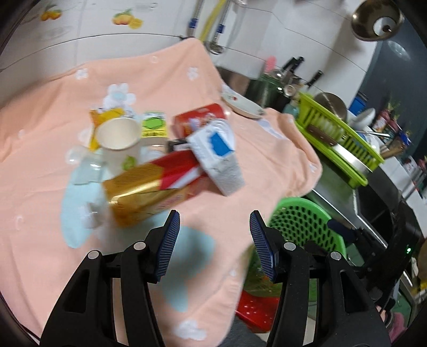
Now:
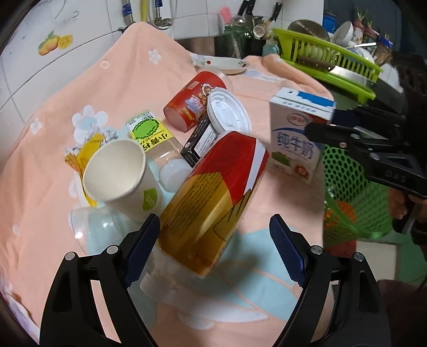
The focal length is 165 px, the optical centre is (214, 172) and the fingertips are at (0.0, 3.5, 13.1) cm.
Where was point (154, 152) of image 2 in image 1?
[150, 140]
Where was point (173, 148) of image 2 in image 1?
[163, 144]
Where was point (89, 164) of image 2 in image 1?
[105, 123]
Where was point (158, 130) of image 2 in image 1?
[161, 128]
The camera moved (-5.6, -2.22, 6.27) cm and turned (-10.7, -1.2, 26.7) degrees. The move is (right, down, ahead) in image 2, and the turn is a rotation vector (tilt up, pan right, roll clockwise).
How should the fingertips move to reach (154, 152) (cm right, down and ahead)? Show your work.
Same point in image 1: (150, 140)
Lens distortion: too large to triangulate
Estimated depth ≈ 19.7 cm
Right of the camera ≈ -7.6 cm
Down from the camera ≈ -2.6 cm
From the fingertips = (right, down, depth) - fingertips = (-7.6, -2.6, 19.7) - (0.0, 3.5, 13.1) = (-7.6, -6.1, 6.6) cm
Is that point where the fingertips would close? no
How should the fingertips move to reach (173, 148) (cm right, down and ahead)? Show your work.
Same point in image 1: (163, 144)
Lens distortion: too large to triangulate
Estimated depth ≈ 20.2 cm
Right of the camera ≈ -5.3 cm
Down from the camera ≈ -3.1 cm
From the fingertips = (right, down, depth) - fingertips = (-5.3, -3.1, 20.2) - (0.0, 3.5, 13.1) = (-5.3, -6.6, 7.1) cm
Is that point where the fingertips would close? no
